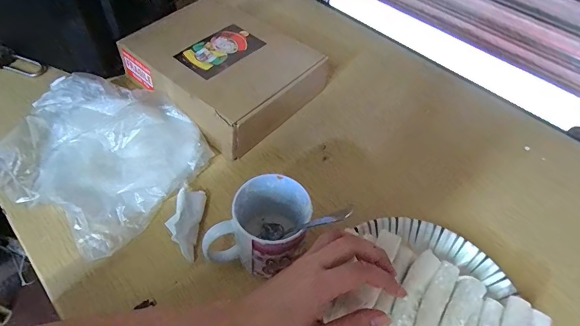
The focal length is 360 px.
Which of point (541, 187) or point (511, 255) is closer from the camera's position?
point (511, 255)

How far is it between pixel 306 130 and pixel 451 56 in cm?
117.4

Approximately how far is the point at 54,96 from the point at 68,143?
72mm

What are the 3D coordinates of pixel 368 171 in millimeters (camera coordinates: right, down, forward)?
(110, 11, 522)

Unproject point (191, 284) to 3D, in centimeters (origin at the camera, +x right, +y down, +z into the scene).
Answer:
(-11.3, 13.8, 40.9)

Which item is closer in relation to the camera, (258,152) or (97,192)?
(97,192)

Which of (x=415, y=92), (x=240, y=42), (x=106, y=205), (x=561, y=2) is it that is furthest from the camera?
(x=561, y=2)

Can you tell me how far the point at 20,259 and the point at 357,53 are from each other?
1.524 meters

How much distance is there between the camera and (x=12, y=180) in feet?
1.489

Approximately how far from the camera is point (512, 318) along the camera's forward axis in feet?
1.174

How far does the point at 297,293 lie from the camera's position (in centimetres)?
31.0

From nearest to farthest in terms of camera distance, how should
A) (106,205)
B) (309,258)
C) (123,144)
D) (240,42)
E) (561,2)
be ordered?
(309,258) < (106,205) < (123,144) < (240,42) < (561,2)

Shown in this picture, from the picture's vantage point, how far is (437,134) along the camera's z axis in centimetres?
58.8

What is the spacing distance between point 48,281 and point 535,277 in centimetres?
56.1

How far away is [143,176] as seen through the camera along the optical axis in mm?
458

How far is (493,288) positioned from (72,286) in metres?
0.459

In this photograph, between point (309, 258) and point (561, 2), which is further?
point (561, 2)

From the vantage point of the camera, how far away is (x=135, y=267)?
40.8 centimetres

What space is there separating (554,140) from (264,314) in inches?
20.83

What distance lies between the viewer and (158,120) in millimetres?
506

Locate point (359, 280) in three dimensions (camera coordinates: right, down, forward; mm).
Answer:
(57, 97, 307)

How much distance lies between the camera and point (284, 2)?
736 millimetres

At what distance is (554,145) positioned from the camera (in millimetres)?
570
